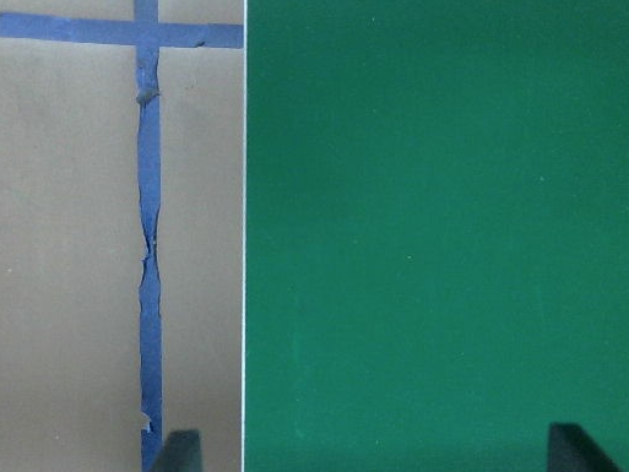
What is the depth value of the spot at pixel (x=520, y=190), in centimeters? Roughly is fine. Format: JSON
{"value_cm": 19}
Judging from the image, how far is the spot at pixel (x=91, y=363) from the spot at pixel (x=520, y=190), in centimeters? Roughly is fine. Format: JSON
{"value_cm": 20}
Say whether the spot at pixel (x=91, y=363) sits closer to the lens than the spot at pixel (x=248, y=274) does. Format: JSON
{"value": false}
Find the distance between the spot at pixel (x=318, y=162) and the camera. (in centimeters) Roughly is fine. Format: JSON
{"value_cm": 19}
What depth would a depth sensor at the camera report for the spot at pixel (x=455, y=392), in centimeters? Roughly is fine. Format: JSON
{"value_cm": 20}
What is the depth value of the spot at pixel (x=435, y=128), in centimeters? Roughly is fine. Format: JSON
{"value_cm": 19}
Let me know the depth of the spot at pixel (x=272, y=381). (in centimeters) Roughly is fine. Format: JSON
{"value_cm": 20}
